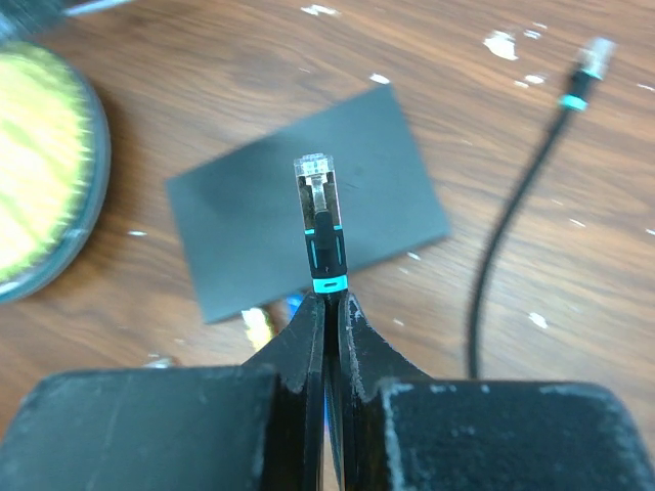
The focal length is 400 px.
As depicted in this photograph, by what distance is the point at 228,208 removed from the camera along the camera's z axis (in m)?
0.254

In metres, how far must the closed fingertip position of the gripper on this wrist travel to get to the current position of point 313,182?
0.050

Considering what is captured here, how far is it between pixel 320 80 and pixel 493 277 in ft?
0.571

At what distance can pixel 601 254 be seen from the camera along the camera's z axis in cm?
23.2

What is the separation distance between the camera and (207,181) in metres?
0.259

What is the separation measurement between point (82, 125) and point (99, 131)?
0.040 feet

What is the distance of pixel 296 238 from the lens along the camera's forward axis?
244 millimetres

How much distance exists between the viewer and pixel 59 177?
279 millimetres

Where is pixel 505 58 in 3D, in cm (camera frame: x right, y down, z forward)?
(10.8, -12.3, 25.3)

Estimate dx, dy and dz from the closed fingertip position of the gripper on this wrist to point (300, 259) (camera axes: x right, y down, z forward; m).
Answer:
(-0.020, -0.013, 0.092)

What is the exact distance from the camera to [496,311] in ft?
0.789

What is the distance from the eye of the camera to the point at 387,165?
237 mm

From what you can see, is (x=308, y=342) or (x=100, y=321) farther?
(x=100, y=321)

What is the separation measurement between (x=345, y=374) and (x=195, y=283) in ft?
0.652

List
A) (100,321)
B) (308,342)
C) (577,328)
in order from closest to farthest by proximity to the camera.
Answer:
1. (308,342)
2. (577,328)
3. (100,321)

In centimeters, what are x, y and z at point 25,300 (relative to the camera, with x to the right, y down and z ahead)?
(-24.1, 3.8, 30.8)

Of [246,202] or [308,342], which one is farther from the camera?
[246,202]

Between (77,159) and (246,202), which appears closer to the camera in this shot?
(246,202)

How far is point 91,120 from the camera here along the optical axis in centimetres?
27.2

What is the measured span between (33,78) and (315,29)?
0.208 m

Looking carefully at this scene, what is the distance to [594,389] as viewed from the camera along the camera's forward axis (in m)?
0.033

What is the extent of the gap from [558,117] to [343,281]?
7.79 inches

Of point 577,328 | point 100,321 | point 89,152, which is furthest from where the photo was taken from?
point 100,321

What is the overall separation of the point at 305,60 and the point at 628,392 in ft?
0.945

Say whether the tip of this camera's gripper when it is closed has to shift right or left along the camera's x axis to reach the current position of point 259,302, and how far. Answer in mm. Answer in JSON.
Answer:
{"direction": "left", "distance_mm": 45}

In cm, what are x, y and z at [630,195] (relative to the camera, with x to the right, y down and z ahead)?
(17.2, -3.3, 23.2)

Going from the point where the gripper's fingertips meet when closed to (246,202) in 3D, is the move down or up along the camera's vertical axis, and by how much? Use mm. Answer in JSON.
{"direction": "up", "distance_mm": 49}
